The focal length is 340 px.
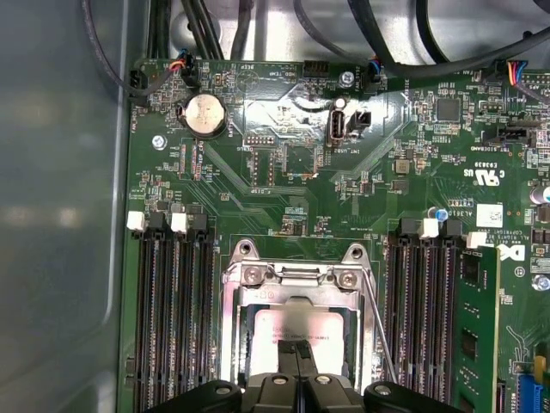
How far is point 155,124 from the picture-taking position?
0.572ft

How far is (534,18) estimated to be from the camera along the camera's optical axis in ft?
0.603

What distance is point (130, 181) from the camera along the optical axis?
17.4 centimetres

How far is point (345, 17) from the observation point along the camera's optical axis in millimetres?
187

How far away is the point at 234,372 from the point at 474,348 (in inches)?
4.40

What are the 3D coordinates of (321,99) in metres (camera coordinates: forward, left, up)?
(0.173, -0.024, 0.056)

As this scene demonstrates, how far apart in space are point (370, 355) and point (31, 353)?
143 mm

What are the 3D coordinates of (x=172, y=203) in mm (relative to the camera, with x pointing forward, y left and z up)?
(173, 52, 3)

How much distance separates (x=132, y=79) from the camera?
0.166 meters

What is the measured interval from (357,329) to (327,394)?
0.228 feet

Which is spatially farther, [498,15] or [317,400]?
[498,15]

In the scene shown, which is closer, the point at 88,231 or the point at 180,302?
the point at 88,231

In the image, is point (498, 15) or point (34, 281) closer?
point (34, 281)

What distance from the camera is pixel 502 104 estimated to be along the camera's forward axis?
0.170 m

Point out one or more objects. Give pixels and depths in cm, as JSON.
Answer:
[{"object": "locking lever", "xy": [384, 335], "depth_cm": 16.7}, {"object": "cpu cover", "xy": [233, 328], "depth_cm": 16.9}]

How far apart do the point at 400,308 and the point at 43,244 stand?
0.156 m

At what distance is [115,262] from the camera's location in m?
0.168

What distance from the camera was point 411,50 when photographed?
0.605 ft
